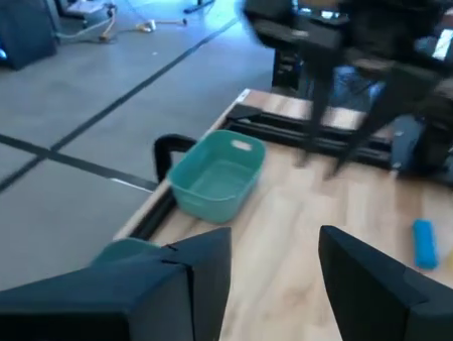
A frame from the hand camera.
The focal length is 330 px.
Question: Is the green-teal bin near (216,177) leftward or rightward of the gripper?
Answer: left

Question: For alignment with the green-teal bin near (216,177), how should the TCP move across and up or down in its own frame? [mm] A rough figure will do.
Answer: left by 58 millimetres and down by 116 millimetres

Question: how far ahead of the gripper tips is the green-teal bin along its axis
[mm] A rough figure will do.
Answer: 415 millimetres

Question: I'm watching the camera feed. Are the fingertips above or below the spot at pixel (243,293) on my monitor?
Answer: above

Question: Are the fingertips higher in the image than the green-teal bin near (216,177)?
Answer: no

